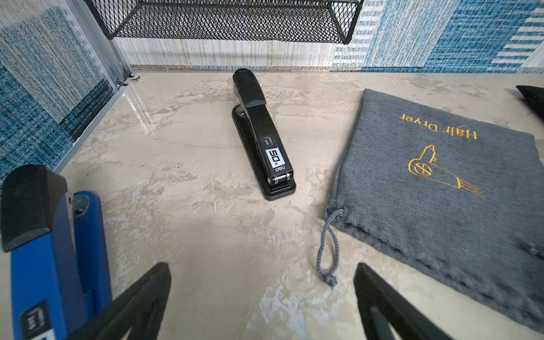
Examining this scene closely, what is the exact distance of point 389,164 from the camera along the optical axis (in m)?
0.22

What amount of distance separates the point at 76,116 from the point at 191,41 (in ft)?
0.75

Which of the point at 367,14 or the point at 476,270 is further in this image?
the point at 367,14

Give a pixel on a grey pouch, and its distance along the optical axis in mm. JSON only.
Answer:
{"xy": [441, 191], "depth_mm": 201}

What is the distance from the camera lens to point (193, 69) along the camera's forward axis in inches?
15.15

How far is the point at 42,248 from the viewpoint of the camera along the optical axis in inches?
4.91

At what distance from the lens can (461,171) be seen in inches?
8.66

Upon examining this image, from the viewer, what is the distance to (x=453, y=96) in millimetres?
324

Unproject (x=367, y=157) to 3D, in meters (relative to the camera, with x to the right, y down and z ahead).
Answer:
(0.124, -0.008, 0.226)

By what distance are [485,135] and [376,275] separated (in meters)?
0.31

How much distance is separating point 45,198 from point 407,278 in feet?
0.94

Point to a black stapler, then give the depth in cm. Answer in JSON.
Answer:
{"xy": [261, 138], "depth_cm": 19.1}

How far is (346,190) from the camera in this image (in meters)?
0.19

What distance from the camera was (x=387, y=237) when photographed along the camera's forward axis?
16.6cm

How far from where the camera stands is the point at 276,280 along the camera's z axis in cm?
15.5

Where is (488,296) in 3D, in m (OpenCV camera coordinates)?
(0.171, 0.093, 0.144)

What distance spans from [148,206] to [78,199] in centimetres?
6.6

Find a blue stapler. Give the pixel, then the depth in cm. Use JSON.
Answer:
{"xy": [56, 250], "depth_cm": 12.7}

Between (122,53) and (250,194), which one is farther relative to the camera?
(122,53)
